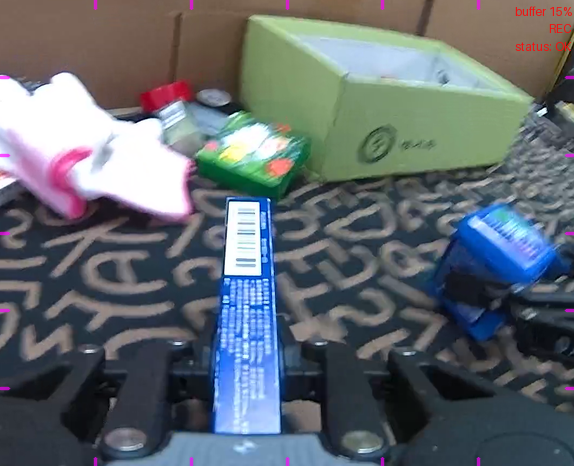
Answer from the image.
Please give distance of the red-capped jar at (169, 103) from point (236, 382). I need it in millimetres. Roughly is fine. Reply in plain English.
Close to 263 millimetres.
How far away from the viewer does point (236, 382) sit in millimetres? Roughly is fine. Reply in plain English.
Its depth is about 100 millimetres.
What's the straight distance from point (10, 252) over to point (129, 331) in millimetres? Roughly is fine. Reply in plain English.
Roughly 88 millimetres in a straight line.
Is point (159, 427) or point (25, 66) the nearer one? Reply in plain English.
Point (159, 427), by the look of it.
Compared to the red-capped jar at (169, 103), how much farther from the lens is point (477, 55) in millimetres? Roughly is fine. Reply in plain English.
Point (477, 55) is 269 millimetres farther back.
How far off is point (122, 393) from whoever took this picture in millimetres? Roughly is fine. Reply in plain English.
Looks like 72 millimetres.
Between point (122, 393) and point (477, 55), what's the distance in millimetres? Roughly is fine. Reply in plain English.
Straight line: 696 millimetres.
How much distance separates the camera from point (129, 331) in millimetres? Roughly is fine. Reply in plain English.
Around 171 millimetres.
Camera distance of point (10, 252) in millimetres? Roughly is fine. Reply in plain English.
It's roughly 184 millimetres from the lens.
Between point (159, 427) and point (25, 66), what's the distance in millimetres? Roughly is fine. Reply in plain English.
Around 333 millimetres.
